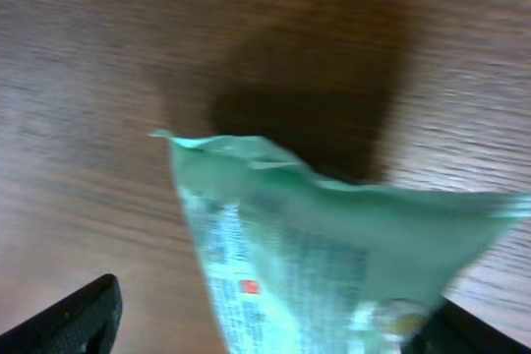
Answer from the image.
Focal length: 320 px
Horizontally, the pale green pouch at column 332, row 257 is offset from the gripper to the right.
